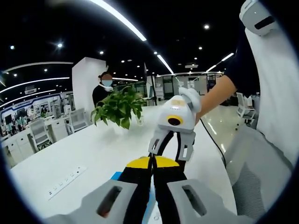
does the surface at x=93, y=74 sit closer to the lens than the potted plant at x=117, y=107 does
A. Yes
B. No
B.
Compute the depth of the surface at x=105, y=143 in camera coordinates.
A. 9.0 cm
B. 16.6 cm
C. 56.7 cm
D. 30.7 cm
C.
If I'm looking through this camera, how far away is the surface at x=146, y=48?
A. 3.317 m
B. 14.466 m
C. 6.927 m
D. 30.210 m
A.
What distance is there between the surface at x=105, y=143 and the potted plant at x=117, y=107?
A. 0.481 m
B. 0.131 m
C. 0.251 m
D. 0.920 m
C.
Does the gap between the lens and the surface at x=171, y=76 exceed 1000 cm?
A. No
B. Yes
A.
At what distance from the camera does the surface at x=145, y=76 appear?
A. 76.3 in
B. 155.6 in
A.
